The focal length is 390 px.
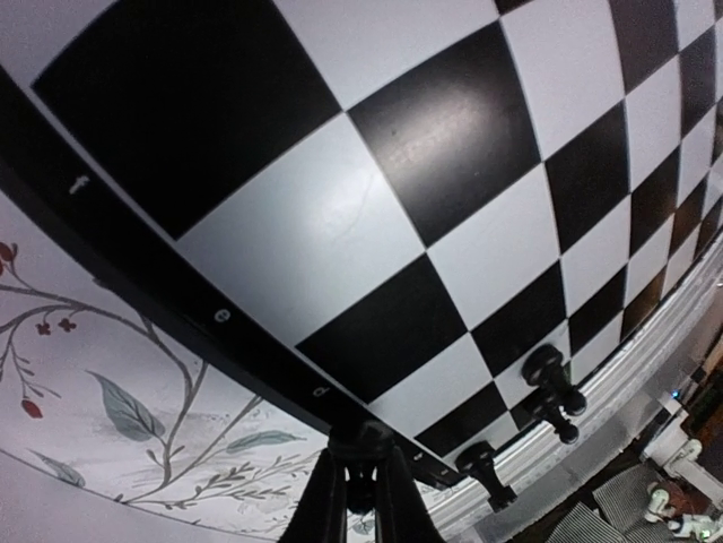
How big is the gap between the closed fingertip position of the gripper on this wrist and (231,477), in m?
0.058

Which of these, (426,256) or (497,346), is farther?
(497,346)

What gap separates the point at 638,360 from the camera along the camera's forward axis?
0.239 m

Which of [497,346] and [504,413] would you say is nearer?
[497,346]

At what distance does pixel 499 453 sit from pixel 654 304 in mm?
104

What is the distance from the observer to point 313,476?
76 mm

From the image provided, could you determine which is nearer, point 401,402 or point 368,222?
point 368,222

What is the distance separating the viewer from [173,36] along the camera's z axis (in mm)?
39

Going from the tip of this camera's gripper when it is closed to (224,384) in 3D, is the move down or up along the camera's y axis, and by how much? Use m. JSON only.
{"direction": "up", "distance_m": 0.021}

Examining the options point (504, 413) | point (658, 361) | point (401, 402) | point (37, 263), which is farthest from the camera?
point (658, 361)

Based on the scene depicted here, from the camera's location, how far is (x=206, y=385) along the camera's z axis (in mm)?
93

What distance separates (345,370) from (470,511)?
0.890 ft

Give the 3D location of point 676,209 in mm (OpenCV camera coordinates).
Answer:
(120, -21, 110)

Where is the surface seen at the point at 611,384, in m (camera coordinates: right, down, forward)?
(0.188, 0.087, 0.234)

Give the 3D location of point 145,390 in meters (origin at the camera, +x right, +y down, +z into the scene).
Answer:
(-0.055, 0.032, 0.086)

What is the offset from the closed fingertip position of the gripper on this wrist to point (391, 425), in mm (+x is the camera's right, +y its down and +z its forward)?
(9, -6, 10)

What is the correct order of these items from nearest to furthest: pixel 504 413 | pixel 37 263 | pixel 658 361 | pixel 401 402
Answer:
pixel 37 263
pixel 401 402
pixel 504 413
pixel 658 361

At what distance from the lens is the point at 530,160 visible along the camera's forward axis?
0.231ft

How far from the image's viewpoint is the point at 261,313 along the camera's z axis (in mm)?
66

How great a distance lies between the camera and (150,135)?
4.4 cm

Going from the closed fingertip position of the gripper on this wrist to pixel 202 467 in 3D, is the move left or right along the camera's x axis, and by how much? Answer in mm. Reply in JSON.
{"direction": "left", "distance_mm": 53}

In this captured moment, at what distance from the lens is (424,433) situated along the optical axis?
11.5 cm

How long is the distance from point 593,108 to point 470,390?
8.5cm

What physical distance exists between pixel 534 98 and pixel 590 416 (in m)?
0.287

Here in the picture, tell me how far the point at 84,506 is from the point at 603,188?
189 mm

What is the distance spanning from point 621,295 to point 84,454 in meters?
0.195

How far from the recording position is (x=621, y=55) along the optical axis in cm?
6.5
